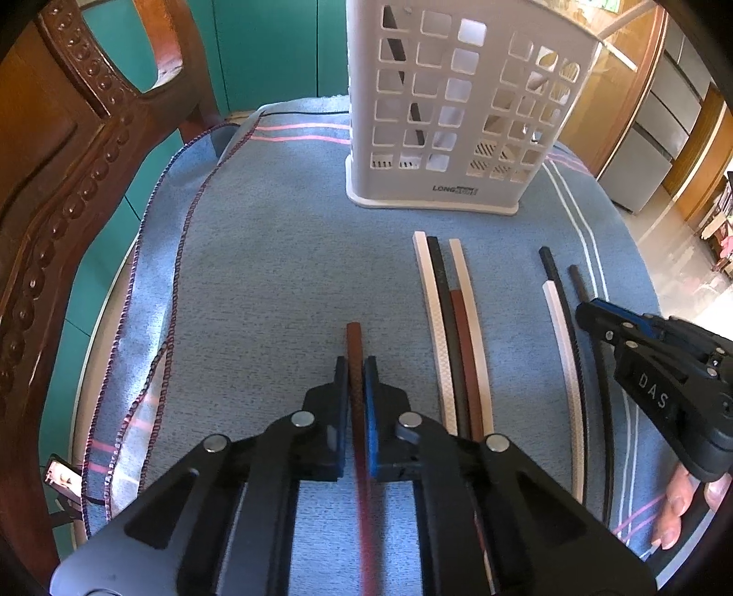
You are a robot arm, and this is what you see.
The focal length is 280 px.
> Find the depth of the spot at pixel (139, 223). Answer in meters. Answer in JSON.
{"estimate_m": 0.642}
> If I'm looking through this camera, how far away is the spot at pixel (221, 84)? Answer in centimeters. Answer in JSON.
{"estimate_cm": 84.4}
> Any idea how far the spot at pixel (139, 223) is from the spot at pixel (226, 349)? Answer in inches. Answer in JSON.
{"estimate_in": 32.2}
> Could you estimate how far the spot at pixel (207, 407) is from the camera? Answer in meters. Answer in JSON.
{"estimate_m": 0.107}
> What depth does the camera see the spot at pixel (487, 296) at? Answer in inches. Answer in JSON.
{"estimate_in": 5.9}
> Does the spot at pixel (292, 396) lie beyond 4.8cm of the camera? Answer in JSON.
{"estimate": true}
